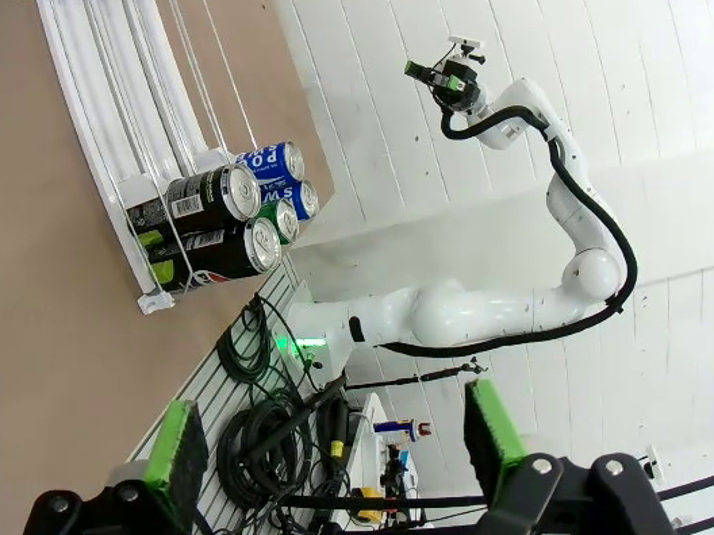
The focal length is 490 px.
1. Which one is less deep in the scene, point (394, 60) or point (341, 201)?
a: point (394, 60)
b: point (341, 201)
a
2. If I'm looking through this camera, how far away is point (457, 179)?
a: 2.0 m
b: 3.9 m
a
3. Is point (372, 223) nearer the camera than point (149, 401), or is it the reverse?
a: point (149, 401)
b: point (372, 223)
a
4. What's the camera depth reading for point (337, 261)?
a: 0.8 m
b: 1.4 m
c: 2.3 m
c
